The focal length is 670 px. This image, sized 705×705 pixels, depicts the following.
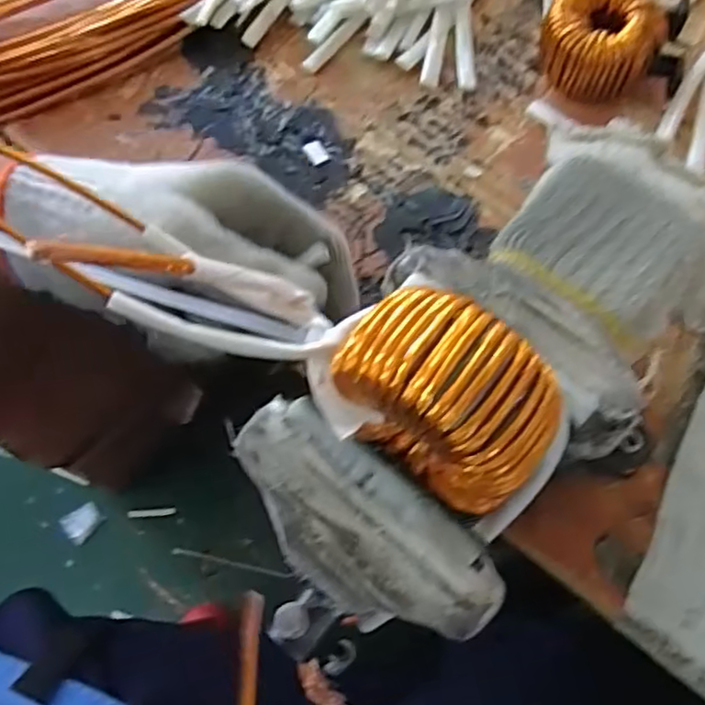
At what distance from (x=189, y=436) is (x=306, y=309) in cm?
99.4

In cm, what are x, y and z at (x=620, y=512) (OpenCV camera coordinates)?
(13.8, 8.3, 33.7)

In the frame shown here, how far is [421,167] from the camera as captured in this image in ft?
1.440

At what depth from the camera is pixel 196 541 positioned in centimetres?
113.5

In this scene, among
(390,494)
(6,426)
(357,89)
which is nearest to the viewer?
(390,494)

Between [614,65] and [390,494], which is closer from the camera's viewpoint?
[390,494]

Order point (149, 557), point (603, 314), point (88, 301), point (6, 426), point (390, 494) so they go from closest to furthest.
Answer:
point (390, 494)
point (603, 314)
point (88, 301)
point (6, 426)
point (149, 557)

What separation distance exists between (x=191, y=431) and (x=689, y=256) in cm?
101.4

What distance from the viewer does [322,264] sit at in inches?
12.15

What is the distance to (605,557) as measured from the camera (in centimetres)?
32.8

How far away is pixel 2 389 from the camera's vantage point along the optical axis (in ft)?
2.607

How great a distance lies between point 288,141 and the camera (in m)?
0.454

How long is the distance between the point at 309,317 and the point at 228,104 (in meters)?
0.298

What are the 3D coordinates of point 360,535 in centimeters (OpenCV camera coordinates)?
(0.3, 6.2, 22.3)

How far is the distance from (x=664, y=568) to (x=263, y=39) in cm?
42.6

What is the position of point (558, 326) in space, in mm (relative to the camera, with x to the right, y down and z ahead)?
(76, -9, 248)

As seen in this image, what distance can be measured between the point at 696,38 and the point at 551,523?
14.01 inches

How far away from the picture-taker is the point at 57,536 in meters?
1.165

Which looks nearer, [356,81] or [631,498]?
[631,498]

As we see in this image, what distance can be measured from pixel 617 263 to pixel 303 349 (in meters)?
0.136

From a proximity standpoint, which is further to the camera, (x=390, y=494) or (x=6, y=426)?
(x=6, y=426)

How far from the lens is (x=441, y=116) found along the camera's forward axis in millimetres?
455

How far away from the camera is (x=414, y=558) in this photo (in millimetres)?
216
